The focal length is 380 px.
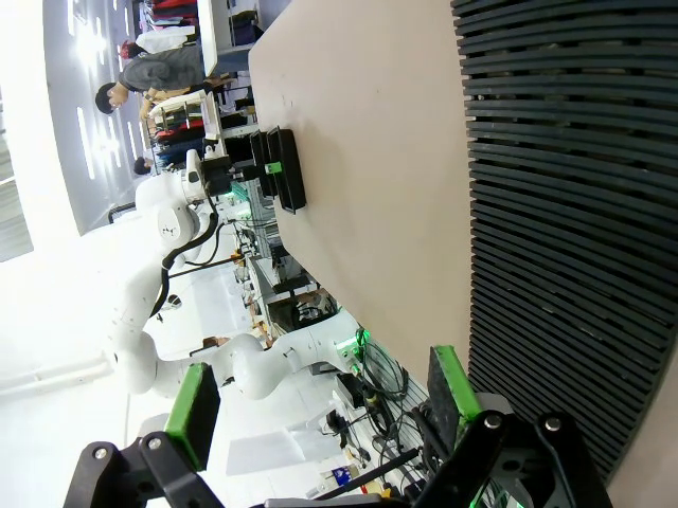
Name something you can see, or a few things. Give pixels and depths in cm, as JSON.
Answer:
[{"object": "long black ribbed rack", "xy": [572, 212], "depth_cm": 20.5}]

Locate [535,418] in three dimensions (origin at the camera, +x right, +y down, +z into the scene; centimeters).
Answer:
(16.4, 13.2, 27.7)

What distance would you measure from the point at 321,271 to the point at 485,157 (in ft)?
1.97

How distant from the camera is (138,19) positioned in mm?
6699

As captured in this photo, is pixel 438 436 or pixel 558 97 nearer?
pixel 558 97

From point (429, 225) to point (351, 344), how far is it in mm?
754

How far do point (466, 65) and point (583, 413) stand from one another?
0.886 ft

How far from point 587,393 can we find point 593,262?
9.6cm

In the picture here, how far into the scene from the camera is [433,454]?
0.80 metres

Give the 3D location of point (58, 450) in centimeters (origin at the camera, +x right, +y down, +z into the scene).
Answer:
(-274.5, 183.4, 269.0)

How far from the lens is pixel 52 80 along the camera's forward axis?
2.88m

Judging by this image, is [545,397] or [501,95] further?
[545,397]

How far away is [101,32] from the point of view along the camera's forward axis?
457.6cm

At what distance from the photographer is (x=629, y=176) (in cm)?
16.1

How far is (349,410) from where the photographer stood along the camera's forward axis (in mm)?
1292

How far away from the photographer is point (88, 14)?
3874 mm

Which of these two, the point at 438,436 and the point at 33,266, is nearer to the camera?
the point at 438,436

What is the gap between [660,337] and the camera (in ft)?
0.53
